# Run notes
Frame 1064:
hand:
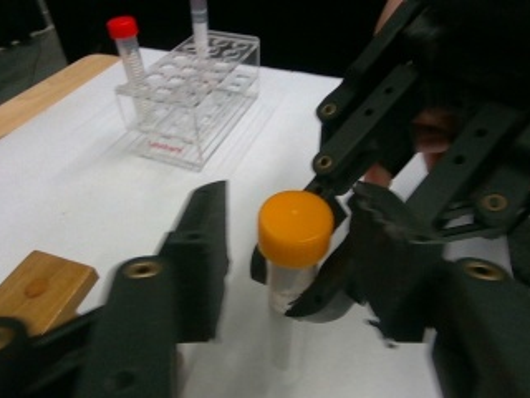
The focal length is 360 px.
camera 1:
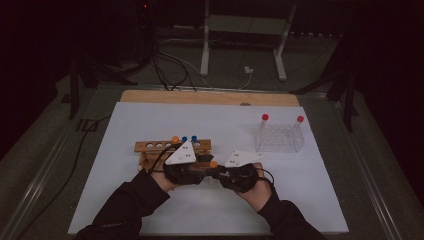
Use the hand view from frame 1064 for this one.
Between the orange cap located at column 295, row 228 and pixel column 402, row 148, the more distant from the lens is pixel column 402, row 148.
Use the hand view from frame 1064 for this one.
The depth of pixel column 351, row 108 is 138 millimetres.
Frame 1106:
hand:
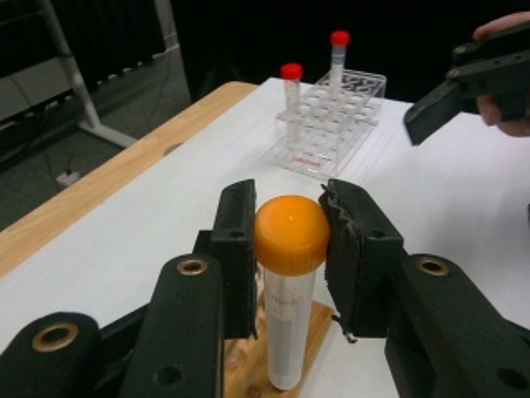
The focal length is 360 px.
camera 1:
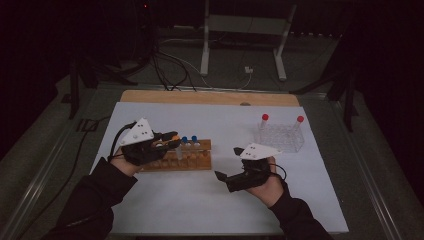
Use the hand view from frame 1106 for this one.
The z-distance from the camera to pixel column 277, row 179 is 448 millimetres.
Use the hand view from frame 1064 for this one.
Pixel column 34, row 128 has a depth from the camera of 397 millimetres.
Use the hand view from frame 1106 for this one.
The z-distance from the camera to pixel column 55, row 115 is 1974 millimetres.
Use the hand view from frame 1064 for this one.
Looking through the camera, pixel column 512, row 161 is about 101 millimetres away.
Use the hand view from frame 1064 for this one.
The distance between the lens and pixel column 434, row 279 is 72 millimetres.
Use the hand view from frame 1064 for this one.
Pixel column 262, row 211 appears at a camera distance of 101 millimetres.
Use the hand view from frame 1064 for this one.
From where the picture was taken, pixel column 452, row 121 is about 153 millimetres away.
